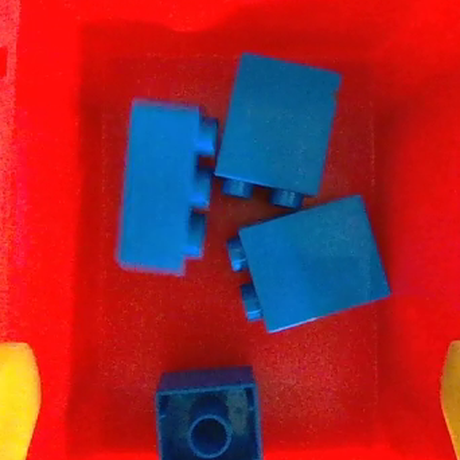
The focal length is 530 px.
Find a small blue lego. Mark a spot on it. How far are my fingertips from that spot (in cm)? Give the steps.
Where the fingertips would meet: pixel (239, 372), depth ~ 9.3 cm
Small blue lego: pixel (312, 261), depth ~ 15.5 cm
Forward = object depth - fingertip depth = 15.5 - 9.3 = 6.2 cm
Right of the fingertips ~ 2.2 cm
Down from the fingertips ~ -0.9 cm
Straight-line distance = sqrt(forward**2 + right**2 + down**2) = sqrt(6.2**2 + 2.2**2 + (-0.9)**2) = 6.6 cm
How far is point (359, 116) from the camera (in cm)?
19.1
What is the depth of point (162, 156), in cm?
15.5
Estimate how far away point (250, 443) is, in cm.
16.6
